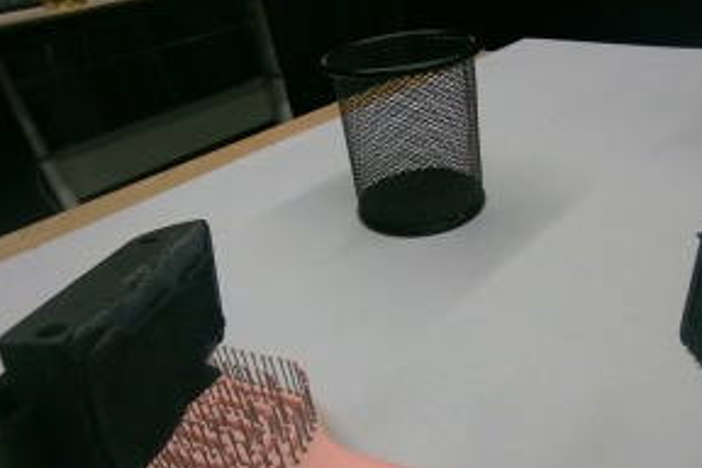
camera-to-cup near (x=400, y=74) distance ... 26.2 cm
camera-to-hairbrush near (x=249, y=466) distance ... 17.8 cm
required jaw opening for the cup near (x=400, y=74) ... 7.3 cm
the cup near (x=400, y=74) actual length ... 12.5 cm
